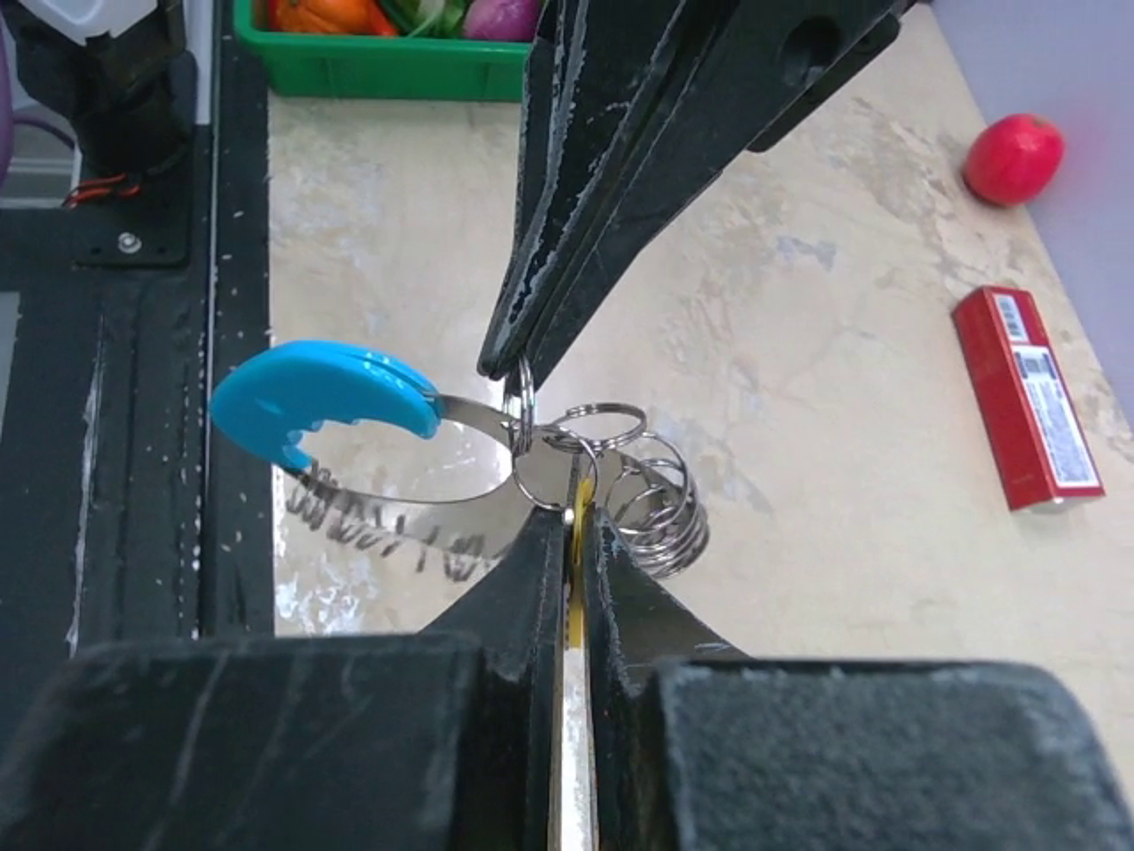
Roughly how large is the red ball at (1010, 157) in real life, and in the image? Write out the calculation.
Physical size: about 7.7 cm
Endpoints: (983, 130), (1042, 189)
Size in pixels = sqrt((1042 - 983)^2 + (189 - 130)^2) = 83 px
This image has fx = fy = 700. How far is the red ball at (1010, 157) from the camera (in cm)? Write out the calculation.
Distance from the camera = focal length * physical size / size in pixels = 700 * 7.7 / 83 = 64.9 cm
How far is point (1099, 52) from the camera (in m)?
0.613
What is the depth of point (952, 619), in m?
0.502
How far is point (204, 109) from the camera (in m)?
0.536
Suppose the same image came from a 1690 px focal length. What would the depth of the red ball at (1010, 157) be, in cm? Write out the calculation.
Distance from the camera = focal length * physical size / size in pixels = 1690 * 7.7 / 83 = 156.8 cm
